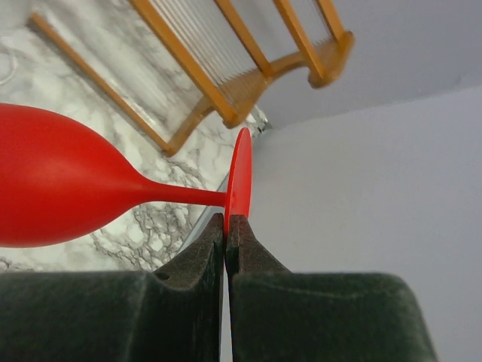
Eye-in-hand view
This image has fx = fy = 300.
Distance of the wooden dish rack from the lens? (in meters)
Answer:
~0.489 m
